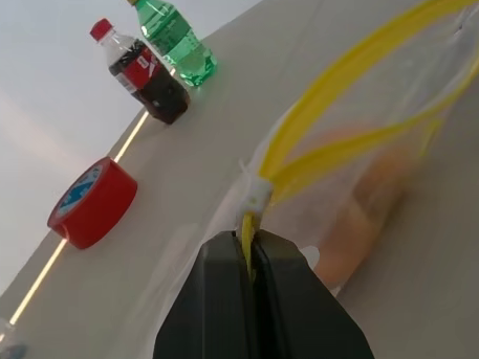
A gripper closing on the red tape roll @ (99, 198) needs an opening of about 102mm.
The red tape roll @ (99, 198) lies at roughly 470mm from the camera.
